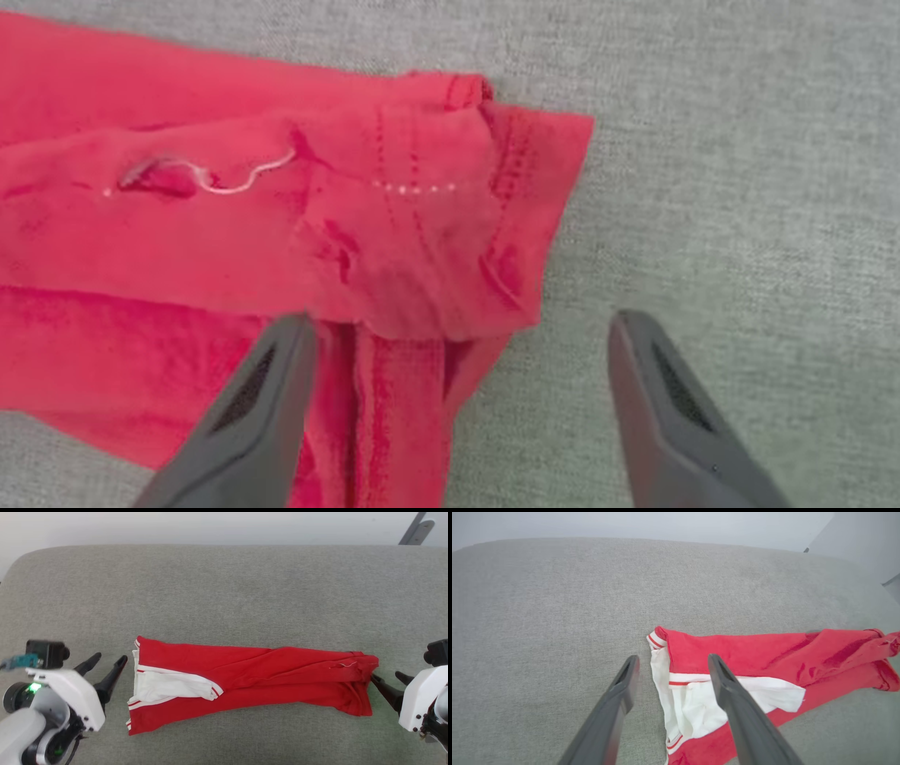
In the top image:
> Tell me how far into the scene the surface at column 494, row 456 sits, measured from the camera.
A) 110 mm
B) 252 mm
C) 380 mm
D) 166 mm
D
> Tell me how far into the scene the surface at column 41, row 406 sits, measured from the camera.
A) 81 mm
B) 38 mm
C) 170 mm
C
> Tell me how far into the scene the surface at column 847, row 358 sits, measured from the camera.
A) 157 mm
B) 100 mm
A
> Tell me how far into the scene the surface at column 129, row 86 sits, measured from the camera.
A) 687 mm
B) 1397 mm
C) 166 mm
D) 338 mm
C
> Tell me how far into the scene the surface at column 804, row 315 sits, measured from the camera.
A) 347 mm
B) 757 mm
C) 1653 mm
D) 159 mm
D
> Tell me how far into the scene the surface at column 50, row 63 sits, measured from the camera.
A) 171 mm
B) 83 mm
A
